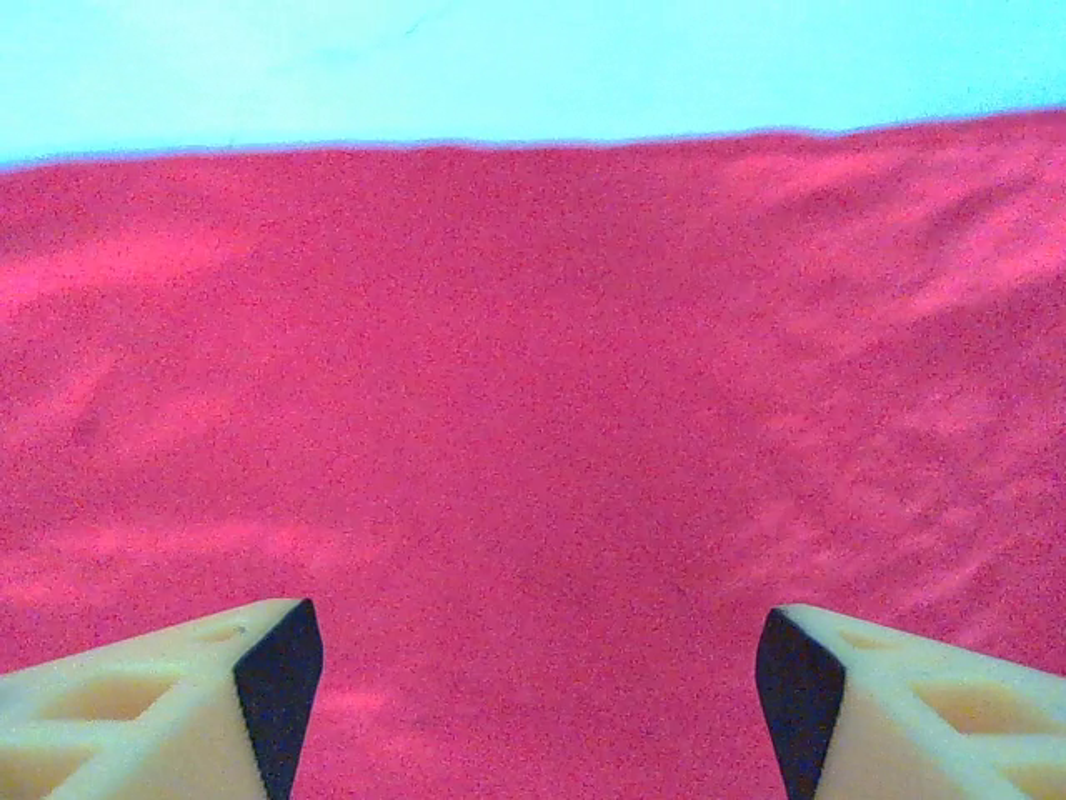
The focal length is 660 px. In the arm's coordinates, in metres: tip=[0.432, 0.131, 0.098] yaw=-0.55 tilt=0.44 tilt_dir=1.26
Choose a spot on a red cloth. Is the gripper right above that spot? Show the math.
Red cloth: at (553, 412)
Where the gripper would land: (571, 514)
Gap right in the picture ≈ -0.005 m
Gap up in the picture ≈ 0.027 m
Picture right, in the arm's axes = (cos(yaw), sin(yaw)) = (cos(-0.55), sin(-0.55)) = (0.853, -0.523)
Picture up, in the arm's axes = (-sin(yaw), cos(yaw)) = (0.523, 0.853)
Move = gap right · picture right + gap up · picture up = -0.005 · (0.853, -0.523) + 0.027 · (0.523, 0.853) = (0.010, 0.026) m
Target = tip + move = (0.432, 0.131) + (0.010, 0.026) = (0.442, 0.157) m
Length of the move = √(0.010² + 0.026²) = 0.028 m
Lined up (within 0.02 m)? 0.028 ≥ 0.02, so no
